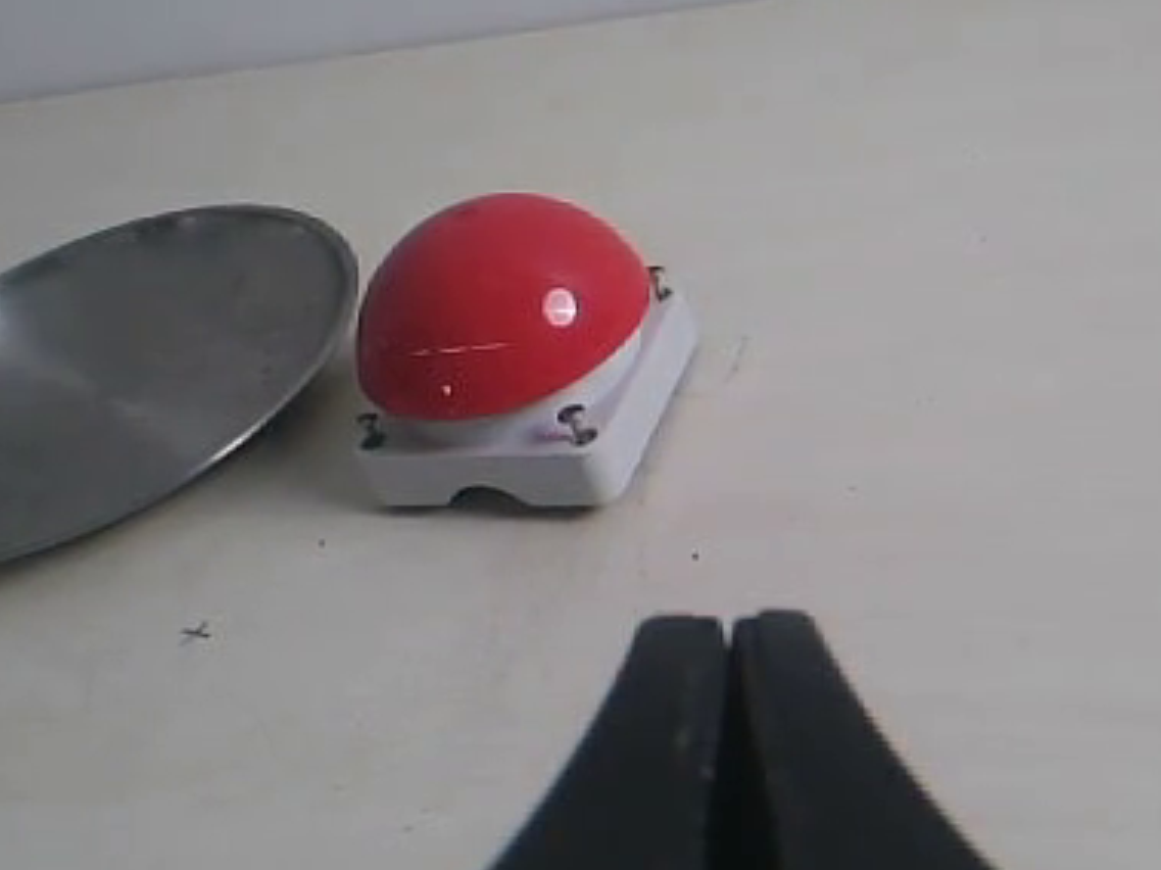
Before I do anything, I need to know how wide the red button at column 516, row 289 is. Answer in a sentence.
The real-world width of the red button at column 516, row 289 is close to 3.4 in.
